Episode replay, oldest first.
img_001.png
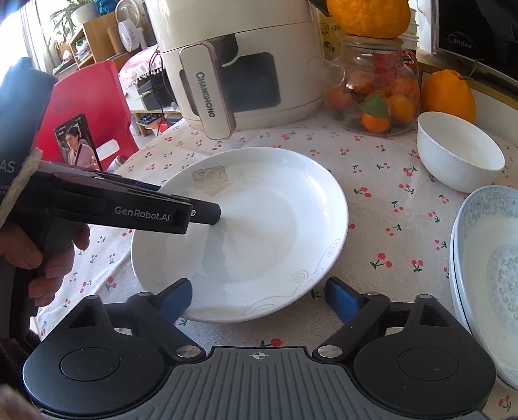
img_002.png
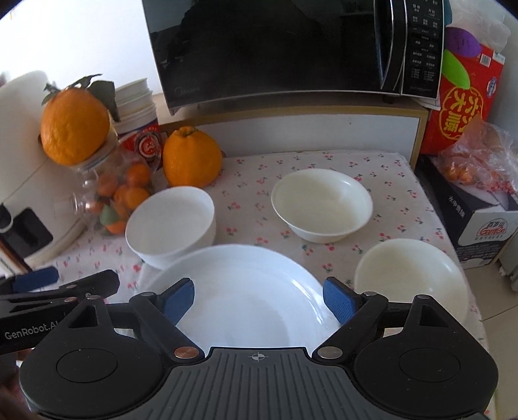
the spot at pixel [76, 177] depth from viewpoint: 0.274m
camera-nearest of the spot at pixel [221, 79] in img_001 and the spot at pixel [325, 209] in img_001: The spot at pixel [325, 209] in img_001
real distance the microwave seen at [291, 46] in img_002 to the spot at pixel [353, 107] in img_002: 0.160m
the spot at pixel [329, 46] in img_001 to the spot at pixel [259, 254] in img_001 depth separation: 0.135m
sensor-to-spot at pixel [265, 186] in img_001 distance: 0.231m
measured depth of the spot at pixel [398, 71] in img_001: 0.218m
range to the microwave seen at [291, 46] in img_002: 0.291m
